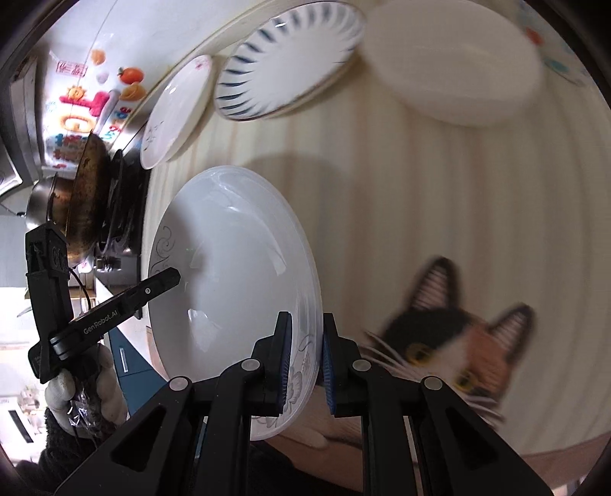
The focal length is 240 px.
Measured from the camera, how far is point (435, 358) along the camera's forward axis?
12.9 cm

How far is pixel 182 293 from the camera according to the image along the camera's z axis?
8.22 inches

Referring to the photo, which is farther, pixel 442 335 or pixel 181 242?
pixel 181 242

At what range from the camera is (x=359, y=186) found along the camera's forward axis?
15.7cm

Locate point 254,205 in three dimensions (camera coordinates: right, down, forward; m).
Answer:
(-0.033, -0.035, 0.152)

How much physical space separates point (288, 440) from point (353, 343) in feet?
0.590

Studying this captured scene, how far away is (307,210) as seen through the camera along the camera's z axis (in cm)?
17.7

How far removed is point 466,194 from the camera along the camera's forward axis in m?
0.119

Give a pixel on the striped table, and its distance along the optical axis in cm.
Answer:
(420,191), 13.5 cm

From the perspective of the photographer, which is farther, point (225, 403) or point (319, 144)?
point (319, 144)

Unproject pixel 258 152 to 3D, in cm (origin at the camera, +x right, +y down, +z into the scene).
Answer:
(-4.3, -10.1, 20.4)

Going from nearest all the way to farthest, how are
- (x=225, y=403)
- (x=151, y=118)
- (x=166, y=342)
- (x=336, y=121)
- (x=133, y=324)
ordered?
1. (x=225, y=403)
2. (x=336, y=121)
3. (x=166, y=342)
4. (x=151, y=118)
5. (x=133, y=324)

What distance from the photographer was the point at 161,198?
1.003 feet

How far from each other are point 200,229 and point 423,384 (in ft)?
0.637

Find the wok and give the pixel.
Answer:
[86,198]

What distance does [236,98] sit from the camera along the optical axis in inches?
8.28

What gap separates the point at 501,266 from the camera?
0.108m

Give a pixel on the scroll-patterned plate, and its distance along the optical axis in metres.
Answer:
(229, 290), 0.188 metres

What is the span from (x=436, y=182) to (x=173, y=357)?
0.263 metres

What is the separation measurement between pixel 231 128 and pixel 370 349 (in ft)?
0.841
